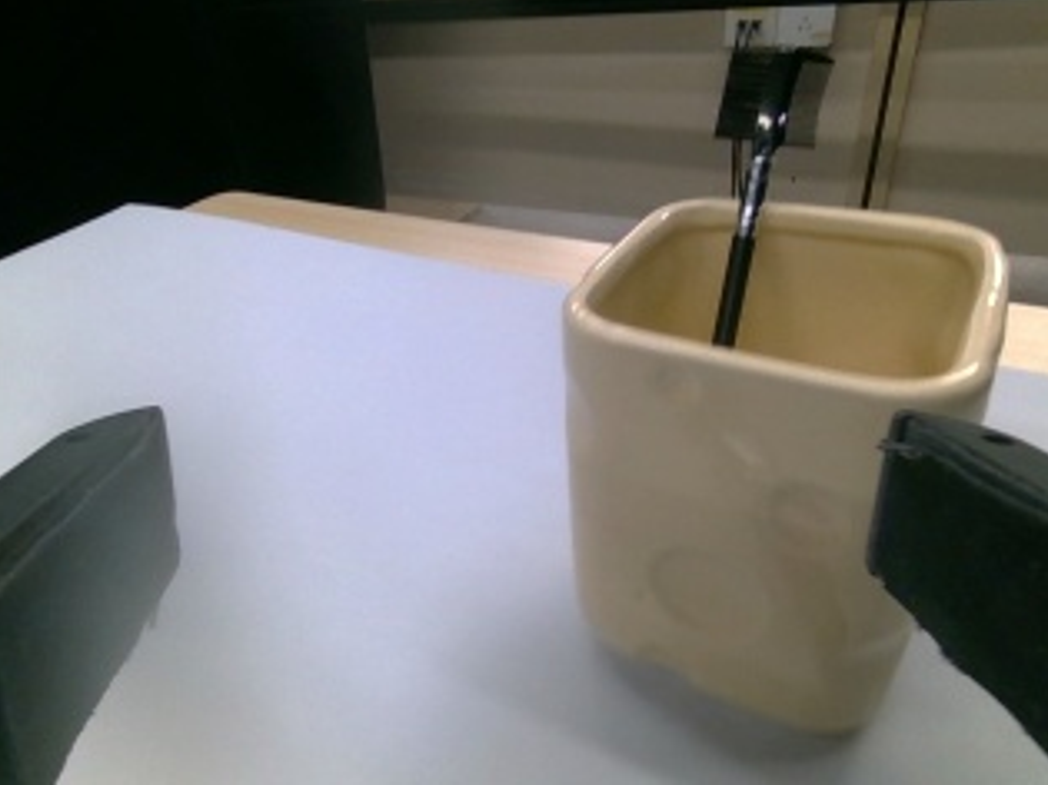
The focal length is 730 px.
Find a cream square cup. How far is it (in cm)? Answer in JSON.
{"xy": [723, 437], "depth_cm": 14.1}
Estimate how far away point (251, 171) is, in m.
1.21
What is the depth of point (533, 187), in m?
1.60
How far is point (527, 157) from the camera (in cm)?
157.0
